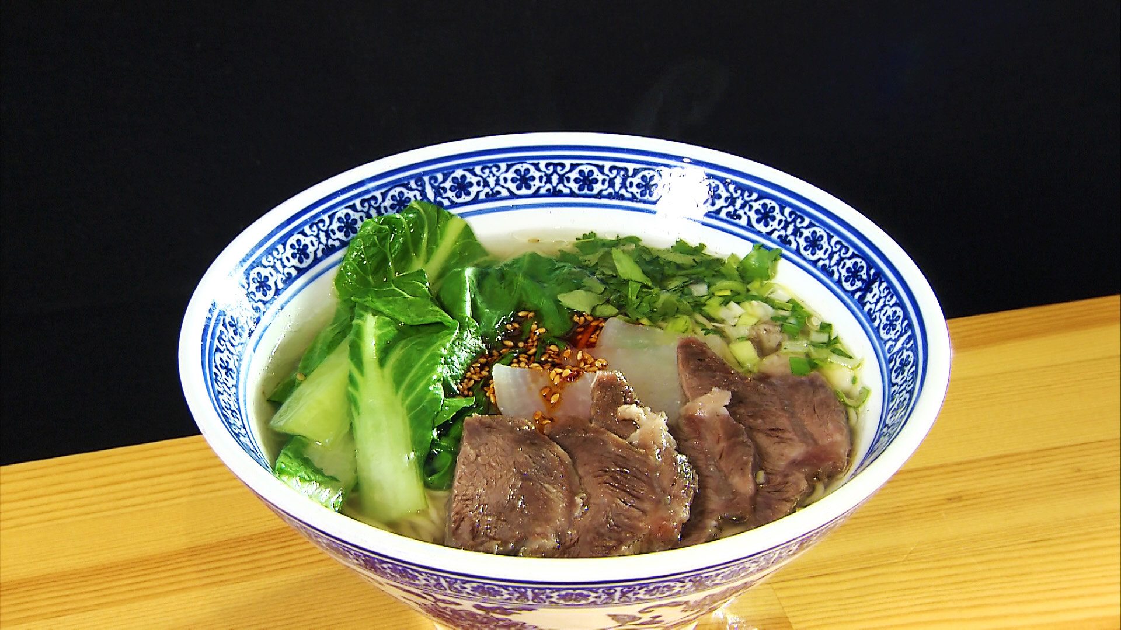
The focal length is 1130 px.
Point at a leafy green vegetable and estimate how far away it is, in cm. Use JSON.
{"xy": [393, 409], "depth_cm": 35.8}
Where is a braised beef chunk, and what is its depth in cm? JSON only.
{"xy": [773, 425], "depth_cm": 35.9}
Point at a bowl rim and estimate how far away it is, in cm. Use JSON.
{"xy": [610, 564], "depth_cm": 25.9}
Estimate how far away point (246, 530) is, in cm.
40.1
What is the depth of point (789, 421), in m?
0.360
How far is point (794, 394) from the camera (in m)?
0.370
